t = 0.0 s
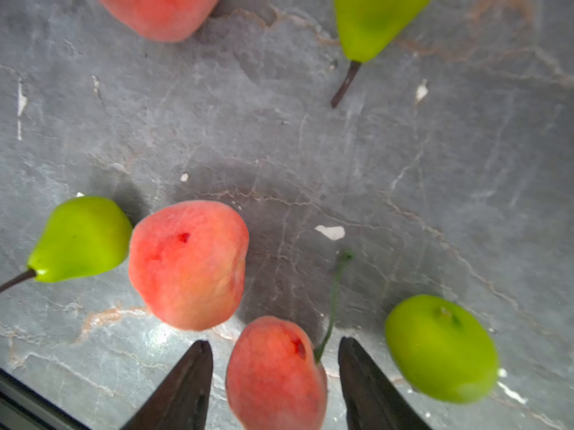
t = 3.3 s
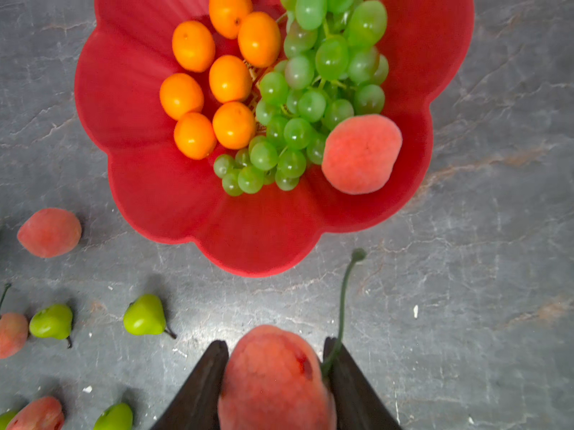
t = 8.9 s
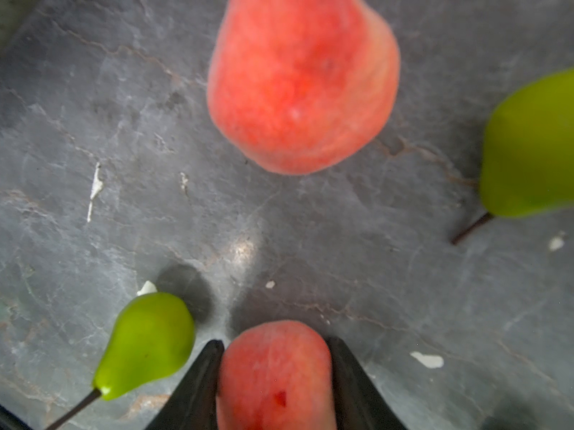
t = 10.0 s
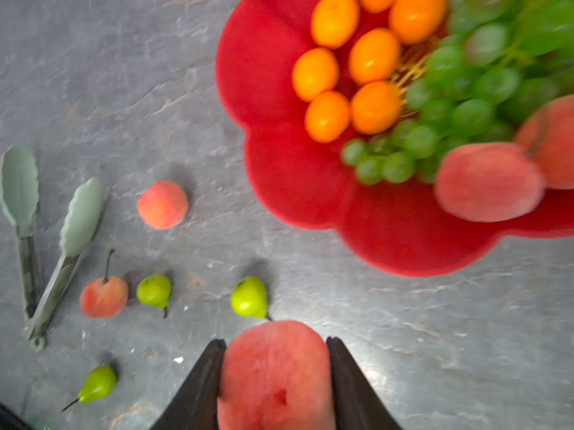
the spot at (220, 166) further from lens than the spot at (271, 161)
yes
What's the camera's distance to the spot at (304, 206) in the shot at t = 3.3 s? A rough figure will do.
17 cm
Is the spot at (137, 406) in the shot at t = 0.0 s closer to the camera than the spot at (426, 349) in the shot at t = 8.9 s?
no
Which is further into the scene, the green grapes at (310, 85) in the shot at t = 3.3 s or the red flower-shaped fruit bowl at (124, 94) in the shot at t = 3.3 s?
the red flower-shaped fruit bowl
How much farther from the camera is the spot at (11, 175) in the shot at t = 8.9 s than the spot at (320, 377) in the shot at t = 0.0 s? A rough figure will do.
2 cm
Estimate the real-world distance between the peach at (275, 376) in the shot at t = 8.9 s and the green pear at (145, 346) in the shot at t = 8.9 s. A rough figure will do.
5 cm
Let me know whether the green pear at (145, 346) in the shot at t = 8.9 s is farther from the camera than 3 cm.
yes
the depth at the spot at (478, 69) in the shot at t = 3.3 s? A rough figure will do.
18 cm
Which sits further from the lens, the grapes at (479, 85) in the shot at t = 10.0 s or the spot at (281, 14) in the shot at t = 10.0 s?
the spot at (281, 14) in the shot at t = 10.0 s
